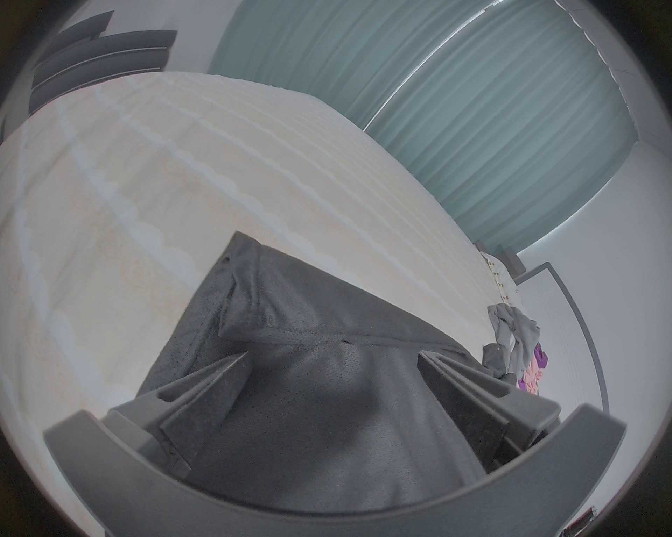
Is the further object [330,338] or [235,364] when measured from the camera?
[330,338]

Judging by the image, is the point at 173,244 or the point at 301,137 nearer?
the point at 173,244

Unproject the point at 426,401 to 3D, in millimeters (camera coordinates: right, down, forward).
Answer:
(84, 123, 132)

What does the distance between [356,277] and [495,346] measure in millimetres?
364

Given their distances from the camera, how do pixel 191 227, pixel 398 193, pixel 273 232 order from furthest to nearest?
pixel 398 193, pixel 273 232, pixel 191 227

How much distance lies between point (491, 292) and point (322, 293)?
0.860 m

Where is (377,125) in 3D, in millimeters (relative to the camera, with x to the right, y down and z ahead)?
(293, -989, 1036)

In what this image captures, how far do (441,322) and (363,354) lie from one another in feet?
0.526

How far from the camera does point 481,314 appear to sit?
0.377 metres

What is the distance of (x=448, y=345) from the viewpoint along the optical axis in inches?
7.43

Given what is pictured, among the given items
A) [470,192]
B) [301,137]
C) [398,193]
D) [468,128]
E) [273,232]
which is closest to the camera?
[273,232]

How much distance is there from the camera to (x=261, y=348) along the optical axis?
90mm

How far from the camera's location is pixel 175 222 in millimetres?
95

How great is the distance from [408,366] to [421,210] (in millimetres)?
489

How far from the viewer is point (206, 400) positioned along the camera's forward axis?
4.9 cm

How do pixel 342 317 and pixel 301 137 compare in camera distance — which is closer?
pixel 342 317

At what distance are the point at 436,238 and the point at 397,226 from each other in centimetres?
20.8

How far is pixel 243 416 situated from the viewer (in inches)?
2.59

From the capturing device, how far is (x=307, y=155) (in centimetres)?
25.5

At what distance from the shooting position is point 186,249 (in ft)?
0.305

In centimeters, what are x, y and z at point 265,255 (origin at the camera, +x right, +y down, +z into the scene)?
(-4.6, -0.9, 11.3)

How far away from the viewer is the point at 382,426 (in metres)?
0.100

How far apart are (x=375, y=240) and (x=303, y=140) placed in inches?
9.11
